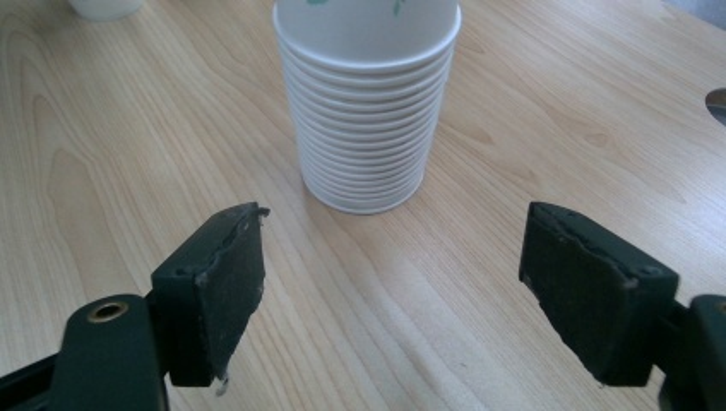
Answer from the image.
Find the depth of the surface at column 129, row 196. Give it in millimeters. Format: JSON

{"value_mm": 208}

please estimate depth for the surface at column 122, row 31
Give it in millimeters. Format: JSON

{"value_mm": 292}

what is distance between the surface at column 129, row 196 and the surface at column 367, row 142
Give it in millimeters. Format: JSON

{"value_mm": 144}

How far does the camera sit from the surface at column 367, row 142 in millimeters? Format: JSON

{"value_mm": 157}

